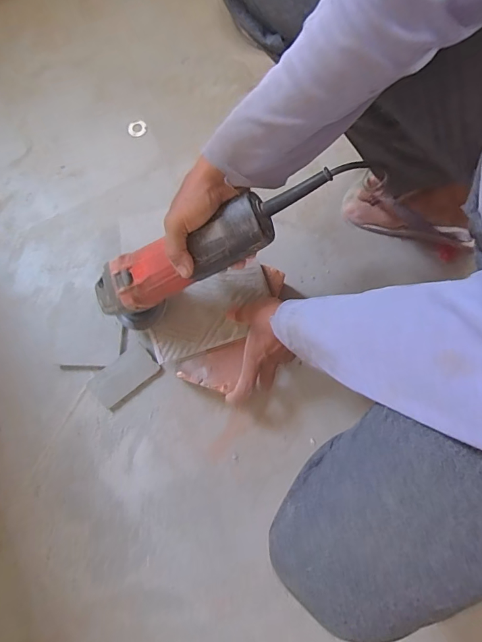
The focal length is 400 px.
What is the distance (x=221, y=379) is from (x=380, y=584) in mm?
311

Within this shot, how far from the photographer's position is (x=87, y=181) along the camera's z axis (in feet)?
2.07

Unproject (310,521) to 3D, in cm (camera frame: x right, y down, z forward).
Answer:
(4.9, 14.1, 27.9)

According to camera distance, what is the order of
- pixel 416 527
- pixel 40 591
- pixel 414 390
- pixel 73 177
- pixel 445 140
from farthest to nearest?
pixel 73 177, pixel 40 591, pixel 445 140, pixel 414 390, pixel 416 527

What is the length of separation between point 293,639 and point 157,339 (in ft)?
1.38

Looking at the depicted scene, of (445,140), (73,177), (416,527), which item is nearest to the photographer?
(416,527)

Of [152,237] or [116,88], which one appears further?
[116,88]

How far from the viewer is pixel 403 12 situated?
277mm

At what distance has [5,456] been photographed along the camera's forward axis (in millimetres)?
544

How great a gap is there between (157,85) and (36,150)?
226mm

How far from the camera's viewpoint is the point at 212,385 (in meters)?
0.52

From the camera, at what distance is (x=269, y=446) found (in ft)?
1.78

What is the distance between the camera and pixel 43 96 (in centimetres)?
65.3

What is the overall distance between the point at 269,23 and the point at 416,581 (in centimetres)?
47.4

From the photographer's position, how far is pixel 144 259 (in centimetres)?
42.9

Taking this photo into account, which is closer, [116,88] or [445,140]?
[445,140]

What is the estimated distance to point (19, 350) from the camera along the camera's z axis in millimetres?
576

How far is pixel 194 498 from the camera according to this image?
53.2cm

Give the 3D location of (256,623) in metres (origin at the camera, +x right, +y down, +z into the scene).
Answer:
(0.020, 0.390, 0.511)

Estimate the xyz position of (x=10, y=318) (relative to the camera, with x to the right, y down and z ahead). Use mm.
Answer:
(-340, -3, 585)

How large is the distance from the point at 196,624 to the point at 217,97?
781mm

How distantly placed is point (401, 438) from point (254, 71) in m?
0.65
